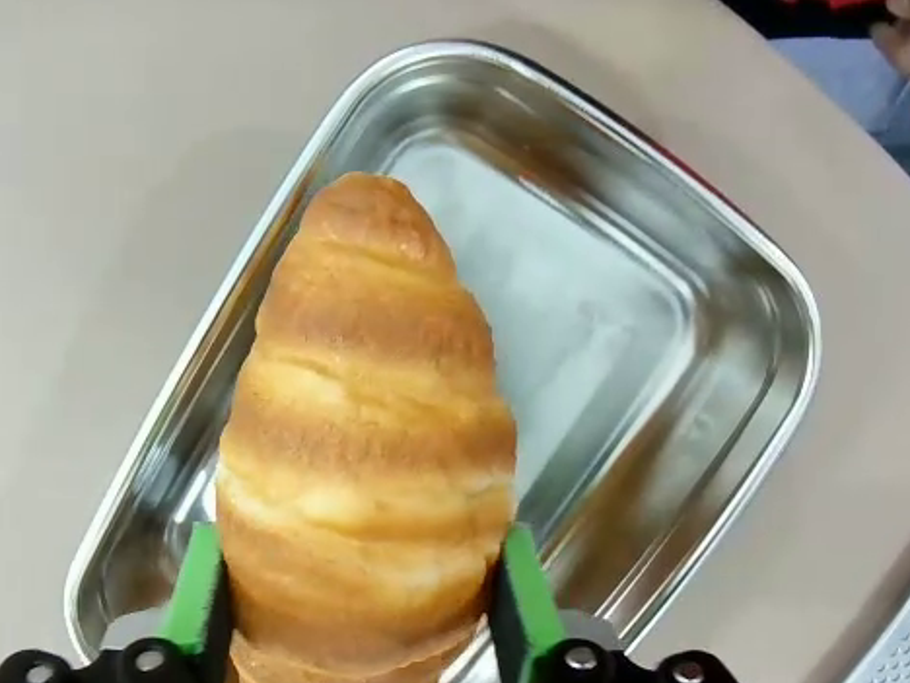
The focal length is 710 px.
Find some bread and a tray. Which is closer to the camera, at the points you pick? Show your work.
Bread: at (366, 473), depth ≈ 11.6 cm
Tray: at (656, 323), depth ≈ 19.1 cm
Depths: 11.6 < 19.1
Answer: bread
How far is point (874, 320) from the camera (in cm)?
19.0
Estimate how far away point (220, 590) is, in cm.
12.1
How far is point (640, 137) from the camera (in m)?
0.135
